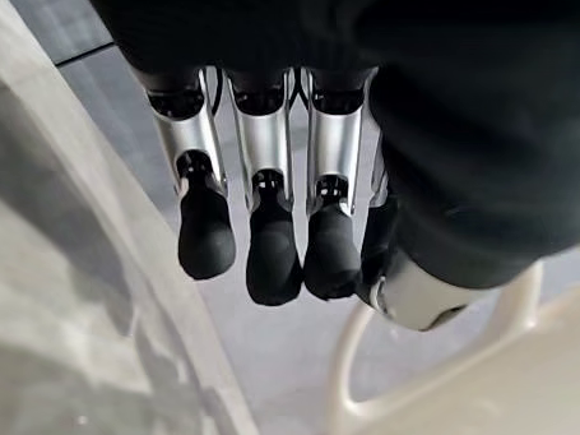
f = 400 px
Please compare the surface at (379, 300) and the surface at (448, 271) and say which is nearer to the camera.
The nearer to the camera, of the surface at (379, 300) and the surface at (448, 271), is the surface at (448, 271).
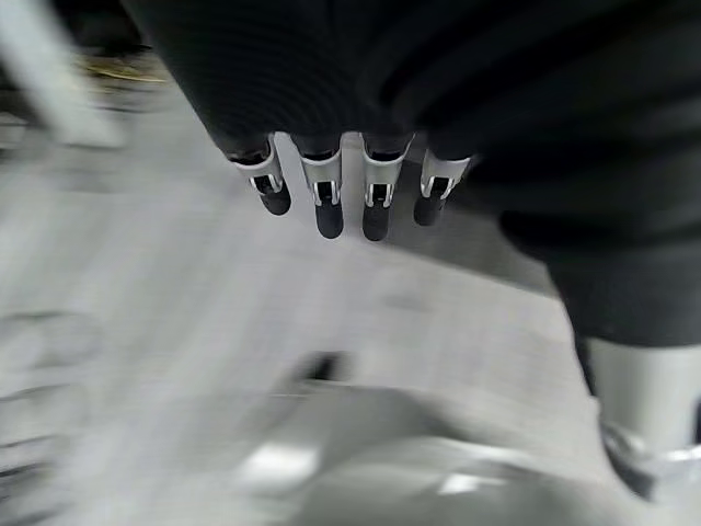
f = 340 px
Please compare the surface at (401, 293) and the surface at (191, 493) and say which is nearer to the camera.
The nearer to the camera, of the surface at (401, 293) and the surface at (191, 493), is the surface at (191, 493).
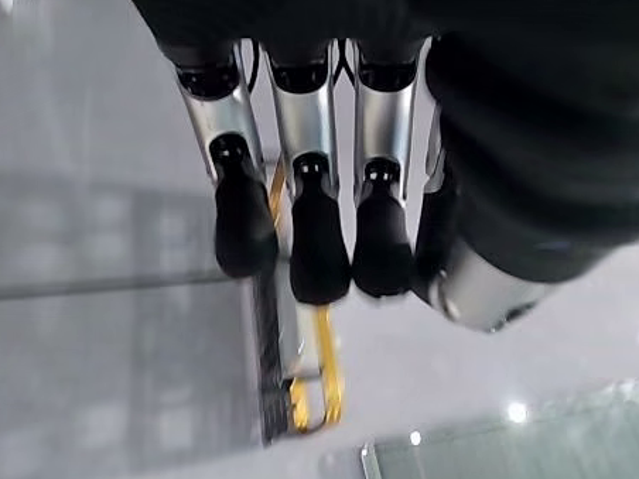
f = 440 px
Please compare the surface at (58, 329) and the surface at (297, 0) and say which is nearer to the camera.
The nearer to the camera, of the surface at (58, 329) and the surface at (297, 0), is the surface at (297, 0).
